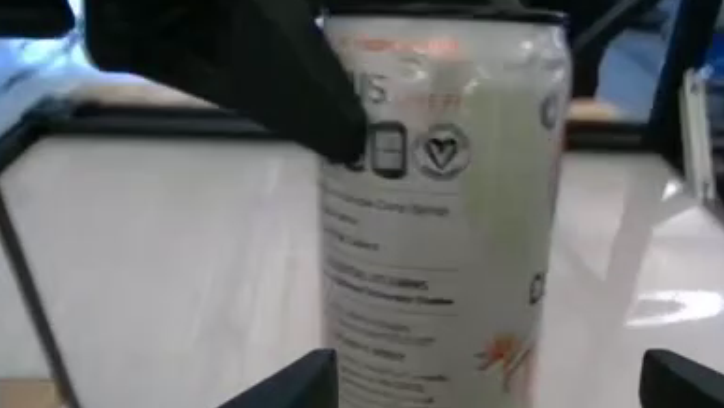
<question>Looking at the image, is the can situated on the gripper's left or right?</question>
<answer>left</answer>
<question>Where along the depth axis is the can, counting from the camera, in centimetres? Roughly is fine. Digits only.</question>
<answer>14</answer>
